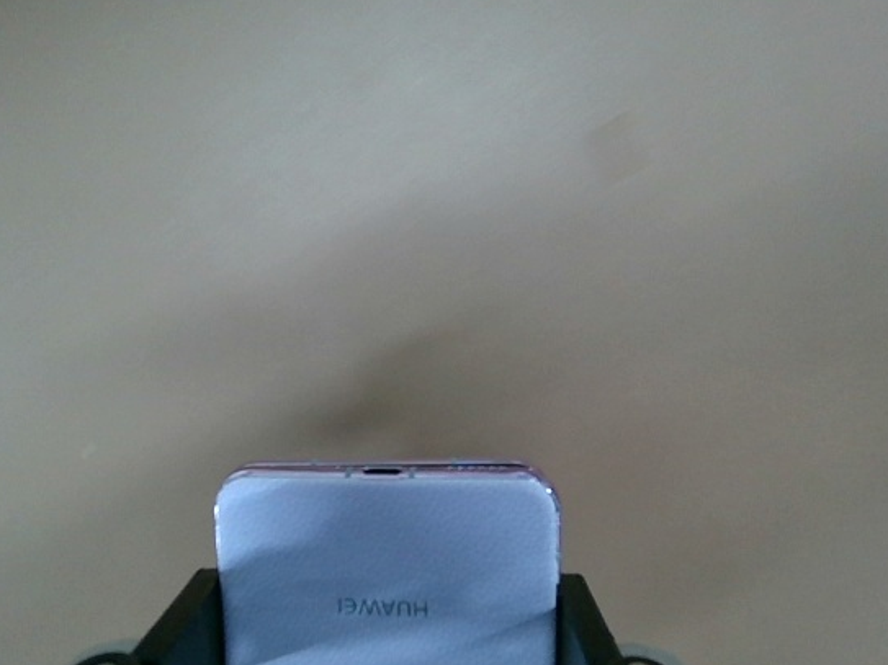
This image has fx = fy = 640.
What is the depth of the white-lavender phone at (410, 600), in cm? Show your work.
Real size ≈ 7.3 cm
Edge pixels: (223, 600), (555, 600)
Size in the image = 555 − 223 = 332 px
Distance = focal length × real size / size in the image = 640 × 7.3 / 332 = 14.1 cm
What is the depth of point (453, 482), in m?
0.14
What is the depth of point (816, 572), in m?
0.38
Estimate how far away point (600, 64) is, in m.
0.30
